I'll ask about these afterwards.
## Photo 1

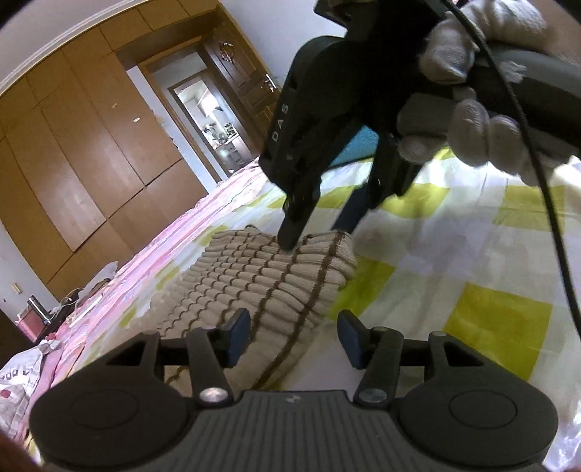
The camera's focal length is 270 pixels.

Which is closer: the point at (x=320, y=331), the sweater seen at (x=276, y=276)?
point at (x=320, y=331)

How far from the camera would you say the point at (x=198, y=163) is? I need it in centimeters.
238.6

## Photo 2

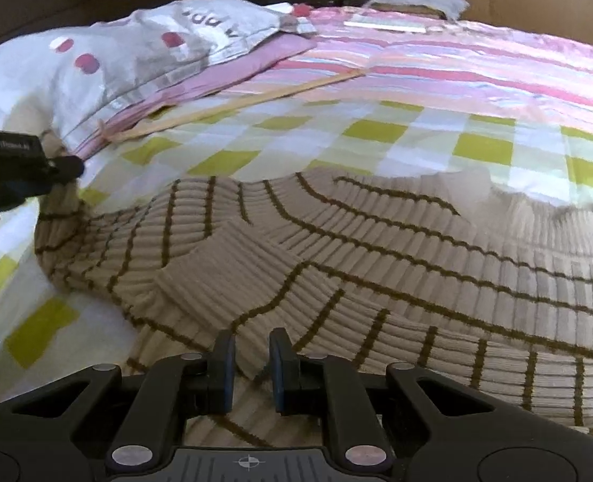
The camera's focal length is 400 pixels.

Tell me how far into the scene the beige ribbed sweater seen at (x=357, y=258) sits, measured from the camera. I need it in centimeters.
23.4

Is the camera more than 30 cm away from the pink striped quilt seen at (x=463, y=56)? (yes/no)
yes

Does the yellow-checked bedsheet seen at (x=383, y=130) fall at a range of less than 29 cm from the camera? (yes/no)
no

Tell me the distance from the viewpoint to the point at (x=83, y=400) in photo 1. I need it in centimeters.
4.5

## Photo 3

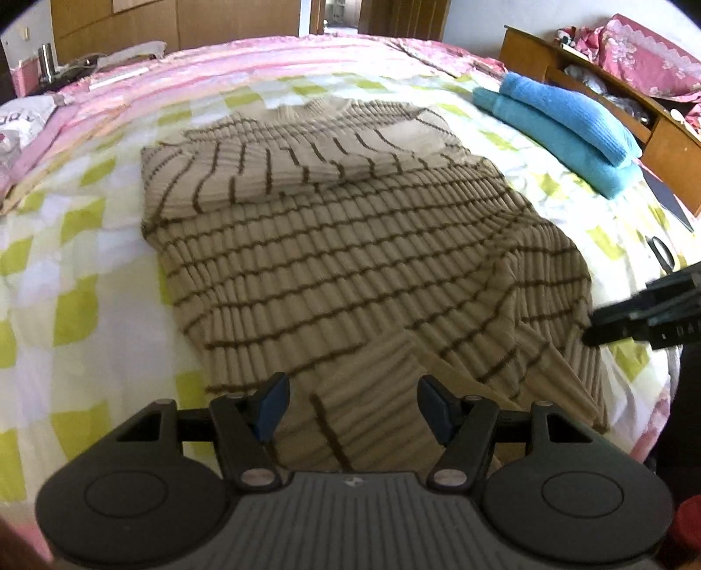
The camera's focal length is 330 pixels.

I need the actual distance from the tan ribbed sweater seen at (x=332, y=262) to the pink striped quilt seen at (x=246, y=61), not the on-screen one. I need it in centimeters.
76.0

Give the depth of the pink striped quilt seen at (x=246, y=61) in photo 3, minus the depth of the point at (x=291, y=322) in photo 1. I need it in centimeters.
46.3

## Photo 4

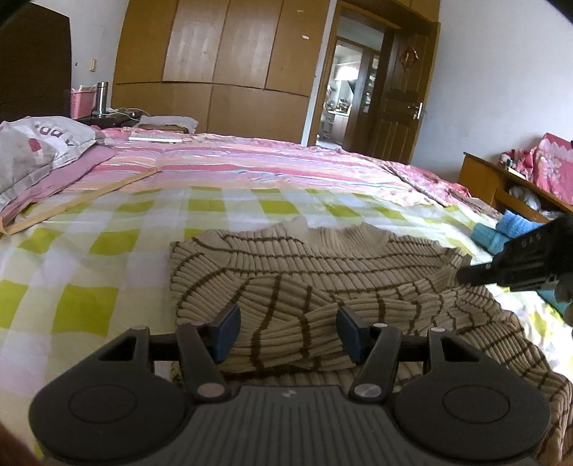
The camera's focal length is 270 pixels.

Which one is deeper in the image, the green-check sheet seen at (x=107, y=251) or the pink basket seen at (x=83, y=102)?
pink basket

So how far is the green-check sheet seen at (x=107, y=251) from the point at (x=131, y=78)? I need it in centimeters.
211.3

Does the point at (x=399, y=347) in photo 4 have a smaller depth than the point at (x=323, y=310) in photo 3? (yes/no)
yes

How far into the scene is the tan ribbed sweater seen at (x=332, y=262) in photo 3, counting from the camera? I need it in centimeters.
23.3

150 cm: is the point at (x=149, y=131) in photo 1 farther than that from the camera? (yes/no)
yes

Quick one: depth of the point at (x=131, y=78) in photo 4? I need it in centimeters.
150.2

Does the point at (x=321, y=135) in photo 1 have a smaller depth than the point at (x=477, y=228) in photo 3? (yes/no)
yes

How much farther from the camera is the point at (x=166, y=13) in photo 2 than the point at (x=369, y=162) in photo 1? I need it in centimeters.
27.7

